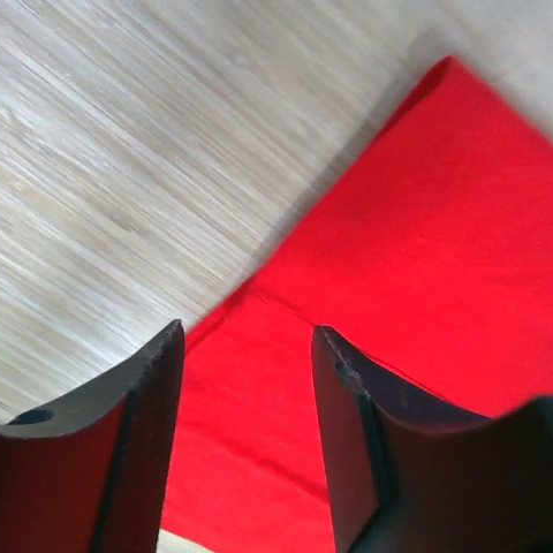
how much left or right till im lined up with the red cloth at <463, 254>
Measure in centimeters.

That's 9.2 centimeters right.

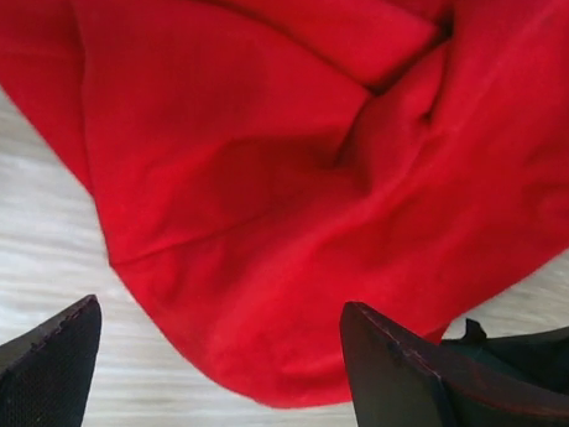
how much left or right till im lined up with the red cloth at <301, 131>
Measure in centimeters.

That's 3.1 centimeters right.

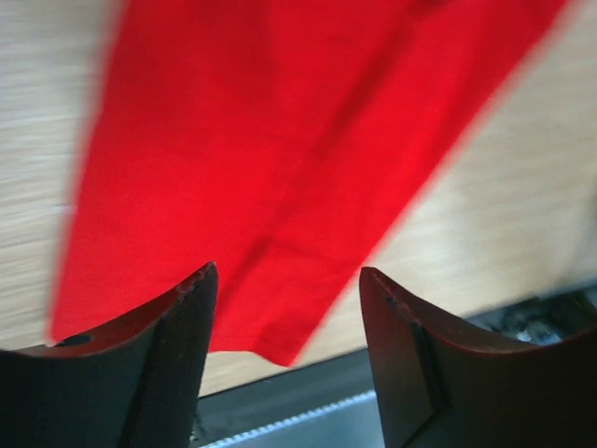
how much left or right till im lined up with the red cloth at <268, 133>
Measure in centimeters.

That's 1.5 centimeters left.

